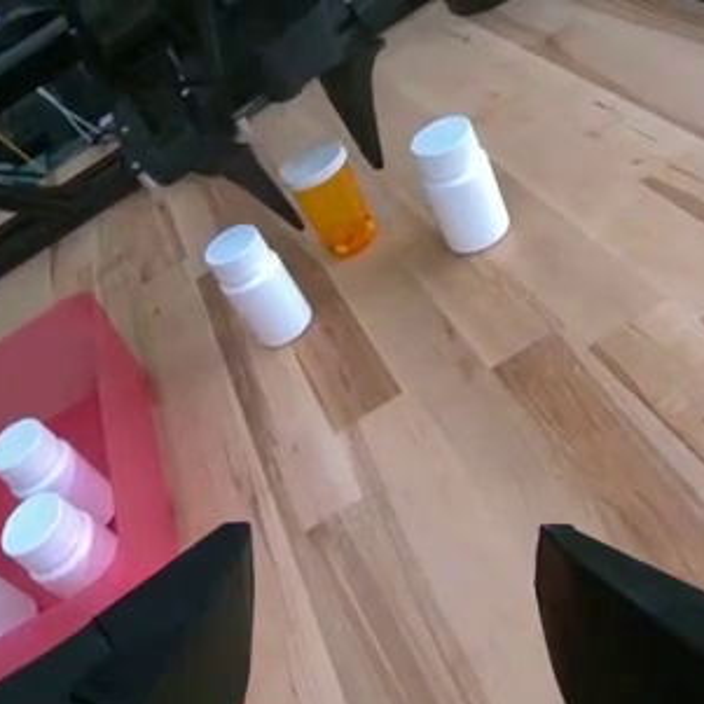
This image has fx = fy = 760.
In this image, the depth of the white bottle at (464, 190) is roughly 43 cm.
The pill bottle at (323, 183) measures 4 cm across.
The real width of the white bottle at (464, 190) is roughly 4 cm.
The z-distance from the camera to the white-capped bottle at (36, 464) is 40 cm.
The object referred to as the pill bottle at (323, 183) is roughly 7 cm long.
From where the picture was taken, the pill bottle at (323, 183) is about 47 cm away.
